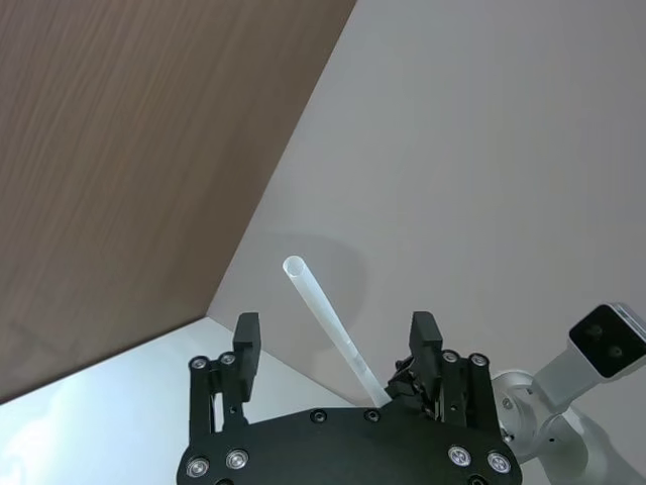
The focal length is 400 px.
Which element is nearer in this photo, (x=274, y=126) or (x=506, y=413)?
(x=506, y=413)

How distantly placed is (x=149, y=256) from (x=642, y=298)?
0.727 m

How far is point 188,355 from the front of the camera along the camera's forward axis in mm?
645

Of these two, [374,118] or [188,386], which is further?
[374,118]

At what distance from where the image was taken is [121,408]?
46.7 cm

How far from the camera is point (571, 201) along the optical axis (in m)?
0.617

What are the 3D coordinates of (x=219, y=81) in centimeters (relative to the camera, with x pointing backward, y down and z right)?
(-46.1, -19.0, -11.9)

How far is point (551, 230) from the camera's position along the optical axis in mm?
630

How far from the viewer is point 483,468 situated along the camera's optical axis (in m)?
0.111

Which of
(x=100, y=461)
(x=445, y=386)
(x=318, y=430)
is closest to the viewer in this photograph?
(x=318, y=430)

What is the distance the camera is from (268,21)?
48.7 cm

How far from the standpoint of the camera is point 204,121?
1.560ft

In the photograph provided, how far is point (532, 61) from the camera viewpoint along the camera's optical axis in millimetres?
613

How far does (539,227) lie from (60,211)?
0.648m

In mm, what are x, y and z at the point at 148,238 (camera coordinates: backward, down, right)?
(-499, -7, -218)

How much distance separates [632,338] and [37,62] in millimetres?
442

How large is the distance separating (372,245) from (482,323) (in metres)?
0.230
